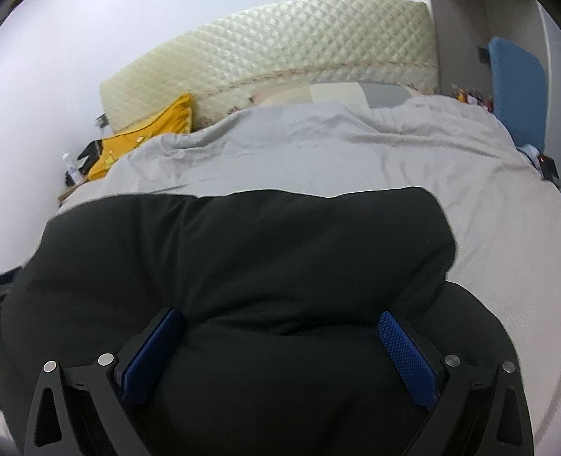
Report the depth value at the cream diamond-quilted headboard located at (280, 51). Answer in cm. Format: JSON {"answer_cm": 75.0}
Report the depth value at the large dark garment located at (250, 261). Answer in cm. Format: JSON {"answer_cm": 11.2}
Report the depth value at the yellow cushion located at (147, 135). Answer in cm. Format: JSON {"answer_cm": 82.9}
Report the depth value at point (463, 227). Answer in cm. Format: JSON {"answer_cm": 24.0}
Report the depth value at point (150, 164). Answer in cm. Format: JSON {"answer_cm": 53.9}
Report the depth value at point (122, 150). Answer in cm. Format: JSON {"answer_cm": 84.6}
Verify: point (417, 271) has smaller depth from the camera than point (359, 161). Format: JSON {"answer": true}
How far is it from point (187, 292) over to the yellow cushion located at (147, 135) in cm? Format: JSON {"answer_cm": 98.6}
